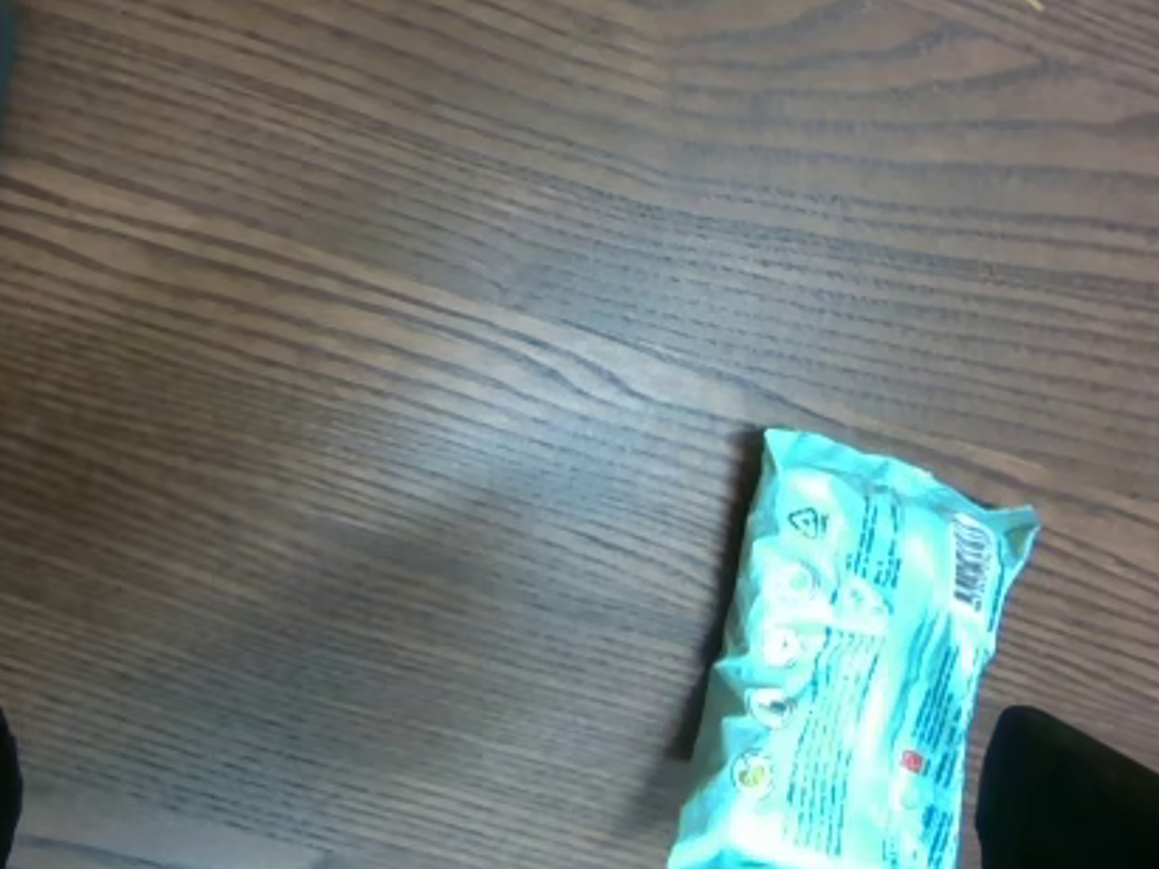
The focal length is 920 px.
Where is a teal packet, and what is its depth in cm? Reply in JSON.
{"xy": [881, 562], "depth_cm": 25.0}
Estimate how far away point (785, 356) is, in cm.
27.3
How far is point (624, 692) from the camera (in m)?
0.269
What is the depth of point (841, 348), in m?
0.274
